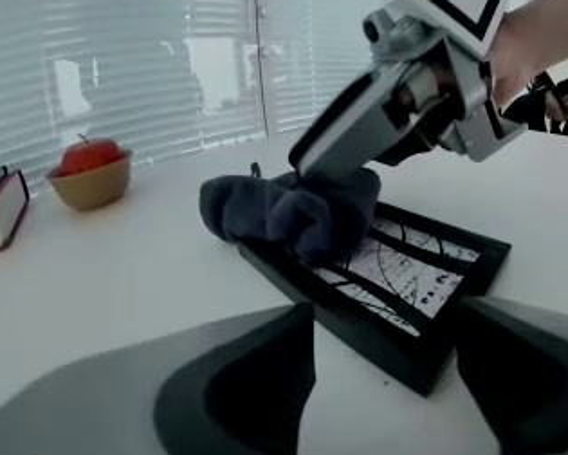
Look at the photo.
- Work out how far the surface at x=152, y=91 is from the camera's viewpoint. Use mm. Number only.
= 526
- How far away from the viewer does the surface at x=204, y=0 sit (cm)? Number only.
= 48.6
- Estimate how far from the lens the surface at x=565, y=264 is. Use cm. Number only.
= 12.8
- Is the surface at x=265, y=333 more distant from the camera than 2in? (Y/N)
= Y
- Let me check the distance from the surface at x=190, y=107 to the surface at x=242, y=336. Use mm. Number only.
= 610
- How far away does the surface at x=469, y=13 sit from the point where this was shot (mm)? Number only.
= 95
